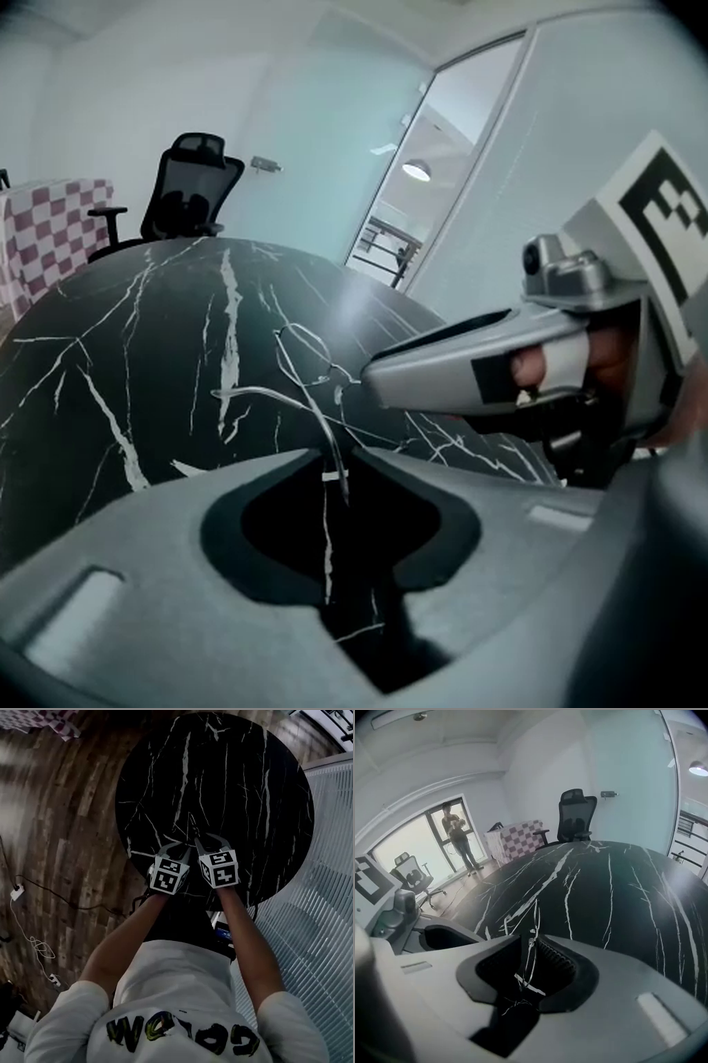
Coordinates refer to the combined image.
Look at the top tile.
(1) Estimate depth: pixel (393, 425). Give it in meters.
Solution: About 0.184 m.
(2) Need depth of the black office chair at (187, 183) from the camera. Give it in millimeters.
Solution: About 739 mm.
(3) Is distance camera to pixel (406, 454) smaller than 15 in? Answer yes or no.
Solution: Yes.
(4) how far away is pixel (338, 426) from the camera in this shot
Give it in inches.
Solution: About 6.3 in.
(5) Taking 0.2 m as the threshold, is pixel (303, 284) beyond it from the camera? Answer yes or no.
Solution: Yes.
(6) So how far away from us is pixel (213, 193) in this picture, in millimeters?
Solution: About 835 mm.
